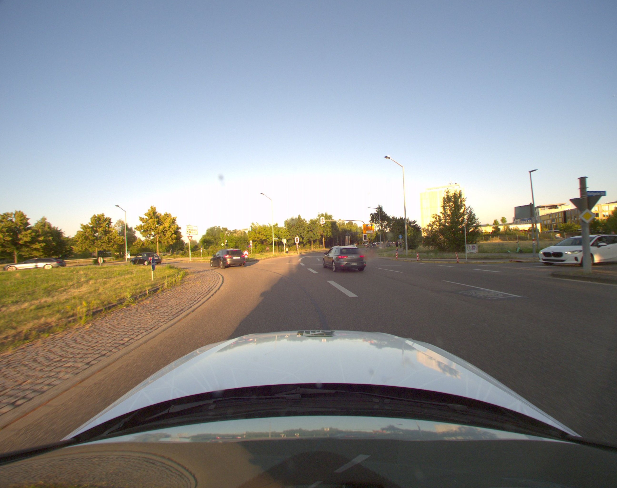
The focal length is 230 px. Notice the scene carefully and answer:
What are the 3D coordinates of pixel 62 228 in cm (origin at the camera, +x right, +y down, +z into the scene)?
(-5114, -275, 4708)

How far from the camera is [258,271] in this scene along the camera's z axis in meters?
14.5

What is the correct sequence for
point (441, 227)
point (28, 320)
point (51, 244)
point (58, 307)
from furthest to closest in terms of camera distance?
1. point (51, 244)
2. point (441, 227)
3. point (58, 307)
4. point (28, 320)

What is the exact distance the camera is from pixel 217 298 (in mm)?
6782

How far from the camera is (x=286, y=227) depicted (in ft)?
217

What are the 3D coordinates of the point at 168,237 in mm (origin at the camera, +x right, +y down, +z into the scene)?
(-27381, -936, 43707)

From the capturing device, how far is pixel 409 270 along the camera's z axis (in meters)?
12.3

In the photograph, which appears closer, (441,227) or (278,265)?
(278,265)

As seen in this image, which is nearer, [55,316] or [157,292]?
[55,316]

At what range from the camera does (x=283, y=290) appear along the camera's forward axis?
7.71 metres

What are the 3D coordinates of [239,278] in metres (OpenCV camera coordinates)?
(-3.54, 1.71, 11.17)

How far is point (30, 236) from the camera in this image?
38.7 metres

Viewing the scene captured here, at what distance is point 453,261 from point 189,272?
1746 centimetres

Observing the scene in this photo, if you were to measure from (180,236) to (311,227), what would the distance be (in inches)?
1595

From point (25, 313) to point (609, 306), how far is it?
1228 cm

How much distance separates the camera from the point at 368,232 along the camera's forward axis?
35.2m

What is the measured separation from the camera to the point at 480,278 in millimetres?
9065

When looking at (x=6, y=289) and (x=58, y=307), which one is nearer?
(x=58, y=307)

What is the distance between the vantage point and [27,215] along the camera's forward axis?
128 ft

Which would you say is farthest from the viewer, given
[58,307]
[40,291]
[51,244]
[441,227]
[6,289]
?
[51,244]

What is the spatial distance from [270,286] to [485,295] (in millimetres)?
6649

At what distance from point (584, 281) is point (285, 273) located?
38.6 feet

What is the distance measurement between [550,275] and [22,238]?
2509 inches
